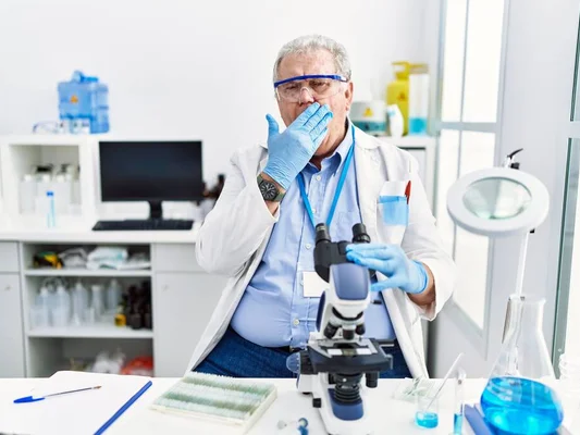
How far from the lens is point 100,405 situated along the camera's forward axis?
1.22 m

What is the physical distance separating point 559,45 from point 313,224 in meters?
0.86

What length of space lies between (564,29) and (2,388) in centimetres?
171

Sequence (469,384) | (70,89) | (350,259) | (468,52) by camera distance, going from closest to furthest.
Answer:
1. (350,259)
2. (469,384)
3. (468,52)
4. (70,89)

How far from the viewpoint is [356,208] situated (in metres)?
1.76

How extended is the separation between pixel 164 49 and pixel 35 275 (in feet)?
4.57

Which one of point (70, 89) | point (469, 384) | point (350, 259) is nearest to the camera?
point (350, 259)

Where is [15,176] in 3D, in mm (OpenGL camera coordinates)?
(-1453, 216, -3048)

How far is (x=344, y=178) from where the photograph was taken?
1778 mm

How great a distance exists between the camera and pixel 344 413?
3.56 feet

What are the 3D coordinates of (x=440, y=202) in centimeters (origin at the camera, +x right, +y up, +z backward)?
(76, 7, -297)

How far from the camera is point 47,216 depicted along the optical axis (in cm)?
292

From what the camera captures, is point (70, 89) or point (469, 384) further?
point (70, 89)

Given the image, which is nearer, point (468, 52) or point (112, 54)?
point (468, 52)

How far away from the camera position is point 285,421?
1150 millimetres

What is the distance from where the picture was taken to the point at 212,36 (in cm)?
320

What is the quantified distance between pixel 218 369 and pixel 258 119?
1841 mm

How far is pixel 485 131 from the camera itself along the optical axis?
7.43ft

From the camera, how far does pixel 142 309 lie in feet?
9.71

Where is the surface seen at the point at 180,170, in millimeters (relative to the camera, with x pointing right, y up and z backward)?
(-583, 251, -3067)

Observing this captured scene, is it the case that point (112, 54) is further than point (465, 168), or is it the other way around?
point (112, 54)

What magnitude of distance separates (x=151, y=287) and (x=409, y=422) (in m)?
2.03

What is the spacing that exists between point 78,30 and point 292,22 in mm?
1174
